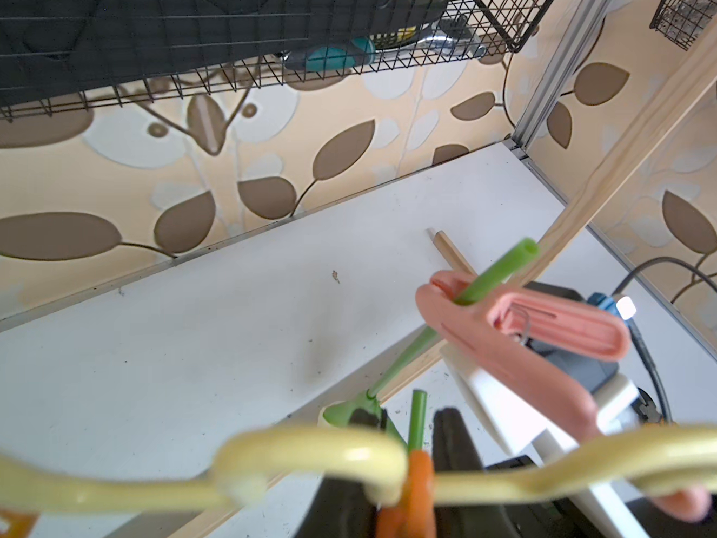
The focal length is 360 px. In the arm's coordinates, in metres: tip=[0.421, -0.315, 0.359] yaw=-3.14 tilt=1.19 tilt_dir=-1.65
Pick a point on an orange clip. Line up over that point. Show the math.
Orange clip: pixel (409, 494)
Where the gripper would land: (332, 521)
Offset right in the image ≈ -0.004 m
Offset up in the image ≈ -0.016 m (measured parallel to the ground, though from here the point appears above the landing spot)
Image right, in the arm's axes = (cos(yaw), sin(yaw)) = (cos(-3.14), sin(-3.14)) = (-1.000, -0.002)
Image up, in the arm's axes = (-sin(yaw), cos(yaw)) = (0.002, -1.000)
Move = offset right × image right + offset up × image up = -0.004 × (-1.000, -0.002) + (-0.016) × (0.002, -1.000) = (0.004, 0.016) m
Target = tip + move = (0.421, -0.315) + (0.004, 0.016) = (0.425, -0.299) m
Distance to move = √(0.004² + 0.016²) = 0.016 m
Lined up to begin with (within 0.02 m)? 0.016 < 0.02, so yes
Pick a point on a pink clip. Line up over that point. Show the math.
Pink clip: pixel (522, 331)
Where the gripper would land: (332, 521)
Offset right in the image ≈ 0.041 m
Offset up in the image ≈ 0.030 m
Image right, in the arm's axes = (cos(yaw), sin(yaw)) = (cos(-3.14), sin(-3.14)) = (-1.000, -0.002)
Image up, in the arm's axes = (-sin(yaw), cos(yaw)) = (0.002, -1.000)
Move = offset right × image right + offset up × image up = 0.041 × (-1.000, -0.002) + 0.030 × (0.002, -1.000) = (-0.041, -0.030) m
Target = tip + move = (0.421, -0.315) + (-0.041, -0.030) = (0.380, -0.345) m
Distance to move = √((-0.041)² + (-0.030)²) = 0.051 m
Lined up to begin with (within 0.02 m)? 0.051 ≥ 0.02, so no
